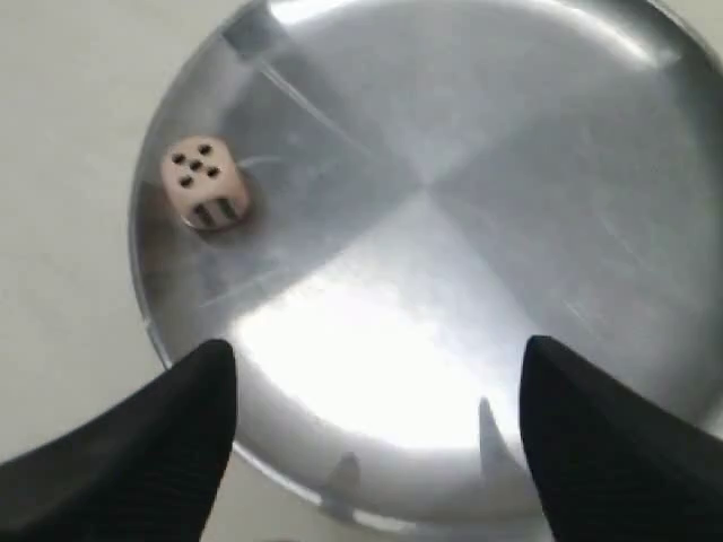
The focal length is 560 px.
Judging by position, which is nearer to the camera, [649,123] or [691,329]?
[691,329]

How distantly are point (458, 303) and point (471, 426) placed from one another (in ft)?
0.15

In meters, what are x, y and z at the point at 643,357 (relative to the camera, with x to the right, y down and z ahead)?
(0.102, 0.039, 0.203)

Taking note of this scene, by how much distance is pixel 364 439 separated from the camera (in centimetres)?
20.5

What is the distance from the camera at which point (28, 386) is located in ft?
0.78

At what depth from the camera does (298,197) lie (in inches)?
9.92

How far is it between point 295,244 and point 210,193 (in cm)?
4.1

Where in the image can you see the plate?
[452,169]

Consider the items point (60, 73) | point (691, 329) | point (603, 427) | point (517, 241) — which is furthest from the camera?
point (60, 73)

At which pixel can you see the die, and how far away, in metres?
[205,182], 0.232 metres

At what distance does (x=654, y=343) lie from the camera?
204 mm

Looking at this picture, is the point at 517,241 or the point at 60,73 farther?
the point at 60,73

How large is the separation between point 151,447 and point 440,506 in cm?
14.4

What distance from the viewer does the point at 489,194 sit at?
0.24 m

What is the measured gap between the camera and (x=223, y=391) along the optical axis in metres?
0.11

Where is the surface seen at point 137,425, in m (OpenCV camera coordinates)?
(-0.031, 0.025, 0.079)

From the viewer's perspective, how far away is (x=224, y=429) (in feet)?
0.36

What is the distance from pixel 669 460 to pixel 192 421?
70 mm

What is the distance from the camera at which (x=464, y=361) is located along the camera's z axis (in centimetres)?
21.3
